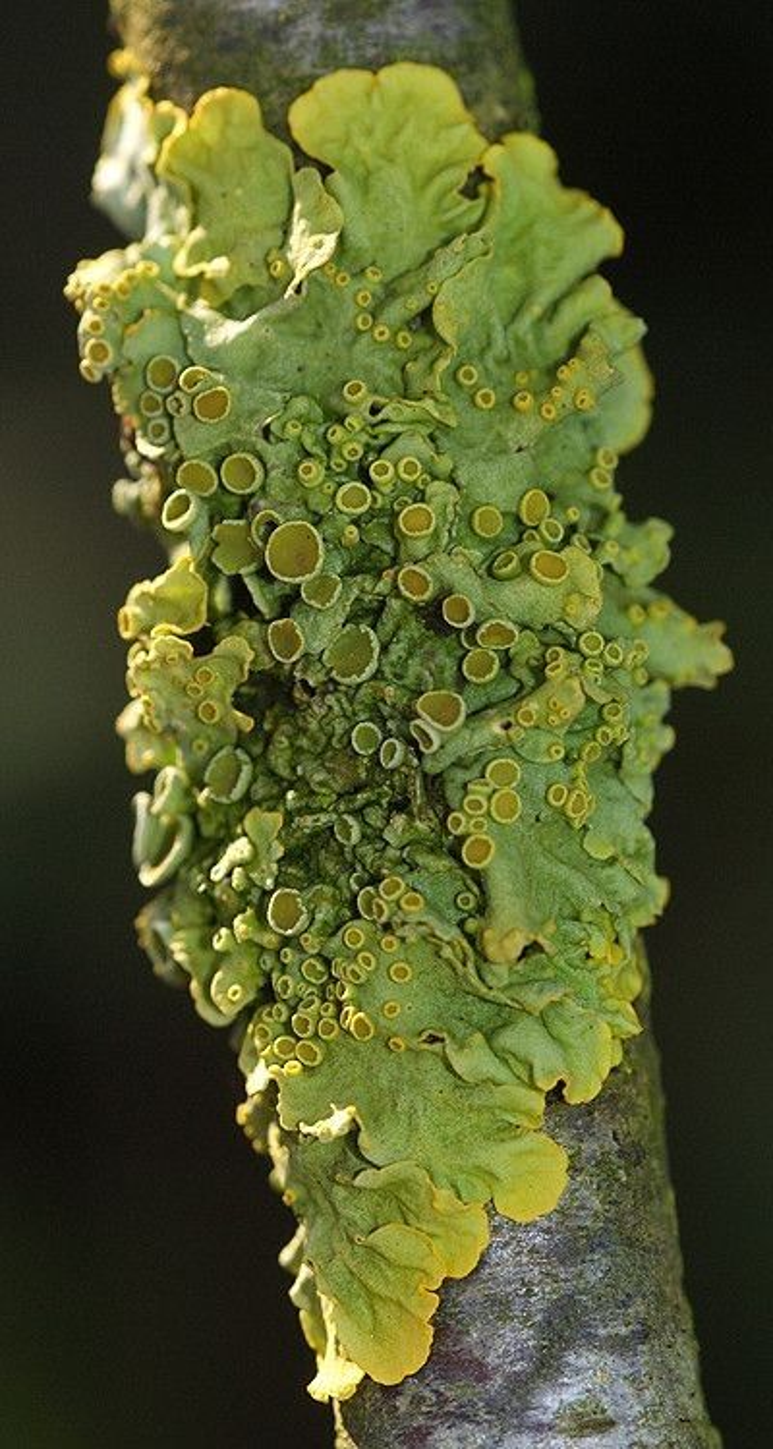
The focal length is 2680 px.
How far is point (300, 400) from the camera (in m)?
0.125
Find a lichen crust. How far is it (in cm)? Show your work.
Position in the image: (387, 655)
Edges: (339, 76), (426, 1351)
Size in the image = sqrt((426 - 339)**2 + (1351 - 76)**2) = 1278 px
Physical size ~ 6.0 cm
Depth = focal length * physical size / size in the image = 2680 * 6.0 / 1278 = 12.6 cm
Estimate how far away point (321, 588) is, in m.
0.124
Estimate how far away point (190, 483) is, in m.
0.126
